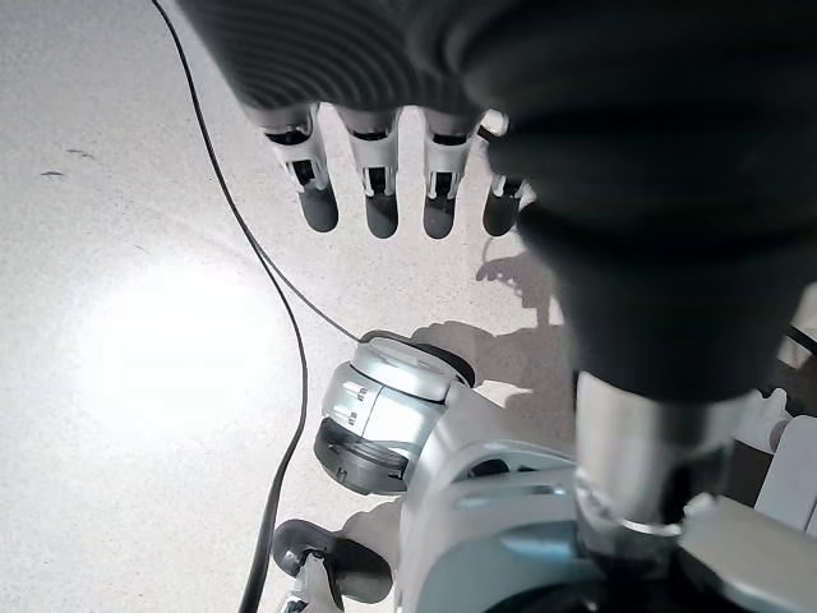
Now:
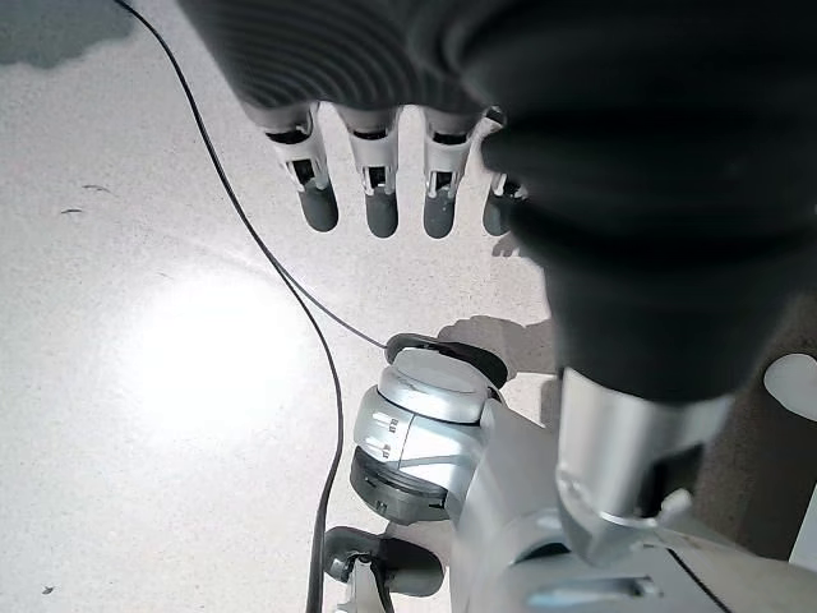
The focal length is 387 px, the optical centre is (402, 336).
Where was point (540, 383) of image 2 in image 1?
[505, 393]
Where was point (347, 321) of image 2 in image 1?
[325, 312]
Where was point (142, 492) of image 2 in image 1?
[90, 469]
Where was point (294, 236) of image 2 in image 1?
[279, 224]
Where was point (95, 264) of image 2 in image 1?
[69, 230]
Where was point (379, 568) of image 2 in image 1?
[331, 566]
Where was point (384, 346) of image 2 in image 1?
[359, 340]
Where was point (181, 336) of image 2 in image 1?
[151, 311]
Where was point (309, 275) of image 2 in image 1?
[290, 264]
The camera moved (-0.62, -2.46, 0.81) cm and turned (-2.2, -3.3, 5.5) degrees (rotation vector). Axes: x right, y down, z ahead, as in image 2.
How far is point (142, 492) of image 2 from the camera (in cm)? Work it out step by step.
In image 1: (90, 469)
Lens distortion: small
With the camera's turn undone = (90, 469) rotated by (2.2, 3.3, -5.5) degrees = (141, 474)
Shift in y = 474 - 492 = -18 px
Pixels from centre = 474 - 336 = 138 px
Depth = (focal length * move down - pixels from centre * move ahead) / shift = (387 * (-2.46) - 138 * 0.81) / (-18) = (-952.02 - 111.78) / (-18) = -1063.8 / (-18) = 59.1 cm
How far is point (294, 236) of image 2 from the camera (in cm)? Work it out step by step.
In image 1: (279, 224)
Lens distortion: small
With the camera's turn undone = (279, 224) rotated by (2.2, 3.3, -5.5) degrees = (291, 221)
Shift in y = 221 - 236 = -15 px
Pixels from centre = 221 - 336 = -115 px
Depth = (focal length * move down - pixels from centre * move ahead) / shift = (387 * (-2.46) - (-115) * 0.81) / (-15) = (-952.02 - (-93.15)) / (-15) = -858.87 / (-15) = 57.3 cm
